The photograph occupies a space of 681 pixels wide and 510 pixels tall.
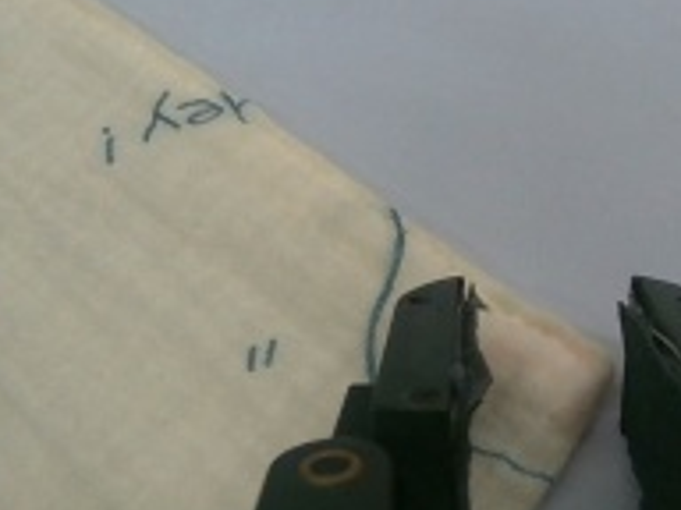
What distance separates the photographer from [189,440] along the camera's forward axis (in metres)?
0.117

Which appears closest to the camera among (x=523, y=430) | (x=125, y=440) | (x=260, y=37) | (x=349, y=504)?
(x=349, y=504)

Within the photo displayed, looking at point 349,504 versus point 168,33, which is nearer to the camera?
point 349,504

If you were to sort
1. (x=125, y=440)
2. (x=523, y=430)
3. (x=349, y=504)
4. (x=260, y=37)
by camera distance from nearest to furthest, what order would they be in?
(x=349, y=504) → (x=523, y=430) → (x=125, y=440) → (x=260, y=37)

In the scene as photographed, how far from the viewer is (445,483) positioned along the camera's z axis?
73 millimetres

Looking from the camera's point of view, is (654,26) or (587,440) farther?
(654,26)

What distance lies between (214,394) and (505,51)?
0.080m

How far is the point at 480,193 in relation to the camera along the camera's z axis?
0.420ft

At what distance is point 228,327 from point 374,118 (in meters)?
0.045

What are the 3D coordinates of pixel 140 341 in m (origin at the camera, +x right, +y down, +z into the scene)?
(-0.030, 0.014, 0.127)

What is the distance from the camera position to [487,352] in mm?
94

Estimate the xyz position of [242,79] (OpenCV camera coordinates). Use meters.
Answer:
(-0.017, -0.033, 0.151)

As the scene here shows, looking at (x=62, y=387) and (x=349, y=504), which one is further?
(x=62, y=387)

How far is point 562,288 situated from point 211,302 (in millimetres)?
56

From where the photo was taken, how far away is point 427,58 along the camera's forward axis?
14.5 centimetres

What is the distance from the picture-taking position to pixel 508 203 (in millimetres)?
126

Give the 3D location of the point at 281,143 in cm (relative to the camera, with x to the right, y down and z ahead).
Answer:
(-0.9, -2.0, 14.1)

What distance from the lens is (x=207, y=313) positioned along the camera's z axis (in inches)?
5.01

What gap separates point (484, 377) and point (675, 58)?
79 millimetres

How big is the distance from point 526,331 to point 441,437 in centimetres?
3.7

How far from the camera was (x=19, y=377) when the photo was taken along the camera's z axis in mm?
128

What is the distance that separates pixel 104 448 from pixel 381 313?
45 mm

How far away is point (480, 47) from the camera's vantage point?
0.143m
